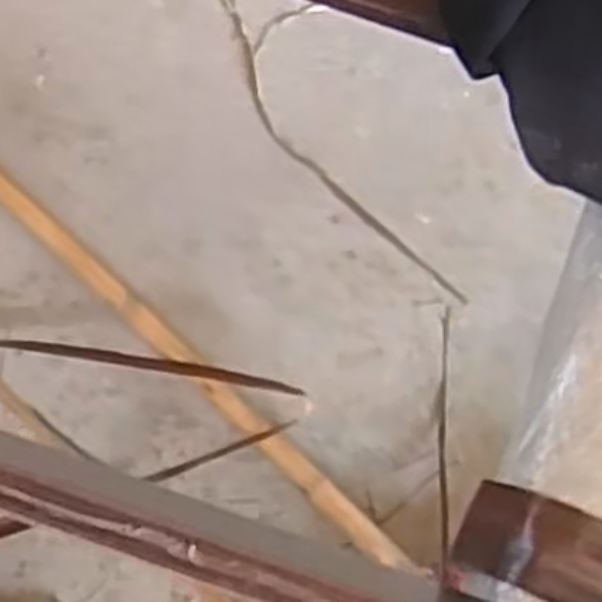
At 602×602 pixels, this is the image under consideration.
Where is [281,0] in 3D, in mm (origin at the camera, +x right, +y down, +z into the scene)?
(-24, -378, 1363)

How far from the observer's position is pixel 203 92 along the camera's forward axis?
1378 millimetres

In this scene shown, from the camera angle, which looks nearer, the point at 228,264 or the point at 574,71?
the point at 574,71

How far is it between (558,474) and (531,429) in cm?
1.5

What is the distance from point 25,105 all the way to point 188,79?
20.6cm

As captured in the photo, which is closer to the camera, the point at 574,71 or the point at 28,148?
the point at 574,71

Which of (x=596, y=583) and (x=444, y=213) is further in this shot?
(x=444, y=213)

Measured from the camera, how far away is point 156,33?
1.38m

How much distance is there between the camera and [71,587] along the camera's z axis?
1177mm

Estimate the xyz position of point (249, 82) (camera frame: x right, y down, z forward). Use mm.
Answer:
(-66, -281, 1393)

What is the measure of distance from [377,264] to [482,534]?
1.03 meters

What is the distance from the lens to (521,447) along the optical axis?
31.3 cm

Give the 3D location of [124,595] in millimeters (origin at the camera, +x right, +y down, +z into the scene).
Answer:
(-186, 311, 1168)

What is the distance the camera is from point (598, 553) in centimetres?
29.6

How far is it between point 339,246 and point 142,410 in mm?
307

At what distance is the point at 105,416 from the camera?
1.27 m

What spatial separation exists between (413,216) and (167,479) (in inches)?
17.15

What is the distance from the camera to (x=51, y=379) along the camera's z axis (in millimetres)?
1259

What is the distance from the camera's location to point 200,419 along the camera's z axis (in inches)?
49.37

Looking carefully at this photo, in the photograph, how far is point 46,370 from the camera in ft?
4.13

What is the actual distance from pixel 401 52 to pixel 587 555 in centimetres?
112.5
